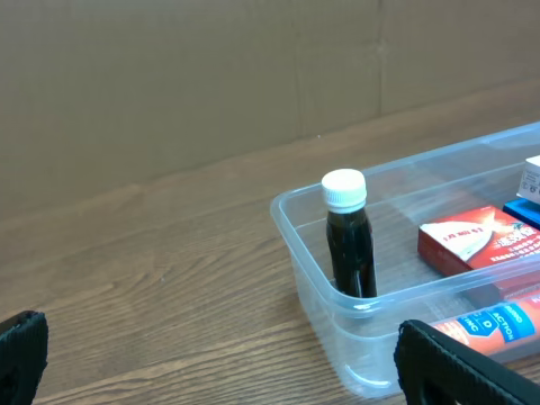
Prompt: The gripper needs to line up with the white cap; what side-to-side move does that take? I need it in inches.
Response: right: 3 inches

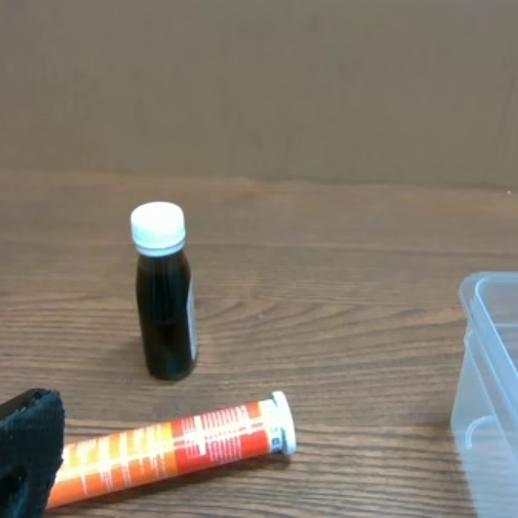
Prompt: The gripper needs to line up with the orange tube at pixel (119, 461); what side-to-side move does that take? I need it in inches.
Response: left: 4 inches

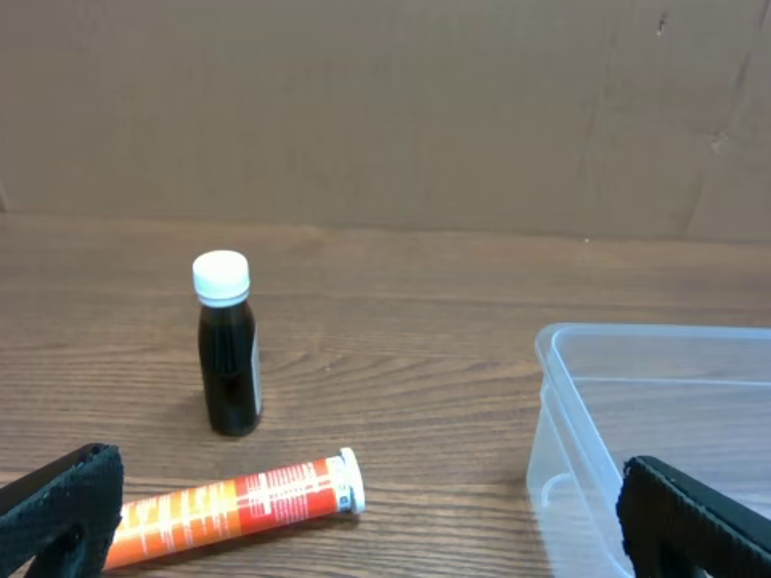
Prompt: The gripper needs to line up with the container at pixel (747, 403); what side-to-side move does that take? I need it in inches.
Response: right: 8 inches

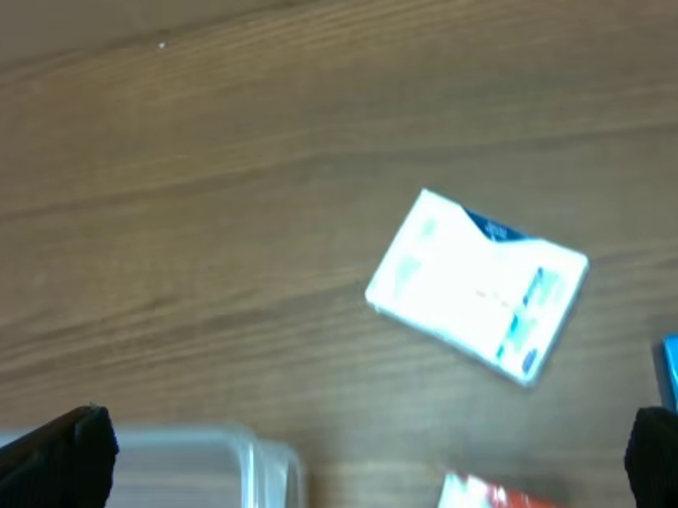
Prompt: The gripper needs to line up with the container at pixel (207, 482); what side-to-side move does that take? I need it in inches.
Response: left: 4 inches

